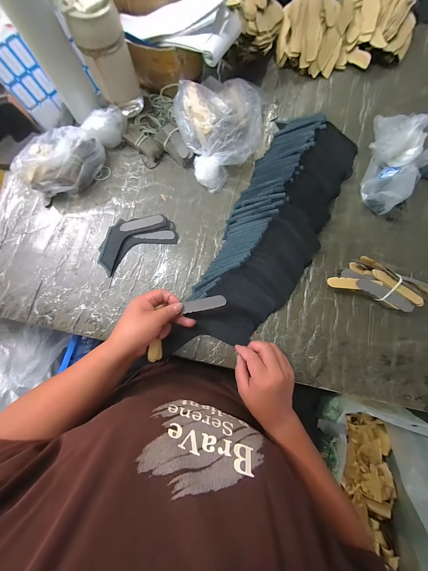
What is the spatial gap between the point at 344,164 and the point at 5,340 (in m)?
0.933

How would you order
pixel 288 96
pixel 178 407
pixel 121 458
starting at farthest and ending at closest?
pixel 288 96 → pixel 178 407 → pixel 121 458

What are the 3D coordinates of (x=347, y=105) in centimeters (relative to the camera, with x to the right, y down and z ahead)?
(29.4, -39.7, 43.5)

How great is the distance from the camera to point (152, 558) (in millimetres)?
143

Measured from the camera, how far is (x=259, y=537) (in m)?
0.164

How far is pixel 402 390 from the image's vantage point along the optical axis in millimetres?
339

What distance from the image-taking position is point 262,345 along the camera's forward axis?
12.09 inches

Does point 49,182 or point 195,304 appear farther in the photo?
point 49,182

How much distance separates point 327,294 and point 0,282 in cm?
62.2

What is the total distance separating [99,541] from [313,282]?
0.404 metres

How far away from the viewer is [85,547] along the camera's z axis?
0.134 meters

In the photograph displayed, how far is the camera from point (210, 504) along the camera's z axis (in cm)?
17.6

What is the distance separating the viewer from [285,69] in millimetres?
451

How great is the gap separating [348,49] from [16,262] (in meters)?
0.835

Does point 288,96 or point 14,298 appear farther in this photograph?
point 288,96

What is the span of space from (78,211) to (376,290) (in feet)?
1.918

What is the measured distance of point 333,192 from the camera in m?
0.379

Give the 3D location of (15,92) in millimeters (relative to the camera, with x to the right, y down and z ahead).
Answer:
(-373, -363, 371)

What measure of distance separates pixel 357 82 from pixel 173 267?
1.928ft

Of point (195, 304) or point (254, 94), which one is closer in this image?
point (195, 304)

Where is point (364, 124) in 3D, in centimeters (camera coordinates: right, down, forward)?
(32.7, -34.9, 42.8)

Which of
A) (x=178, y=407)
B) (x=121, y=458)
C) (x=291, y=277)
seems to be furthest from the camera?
(x=291, y=277)

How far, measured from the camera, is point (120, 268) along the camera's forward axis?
38.2 cm
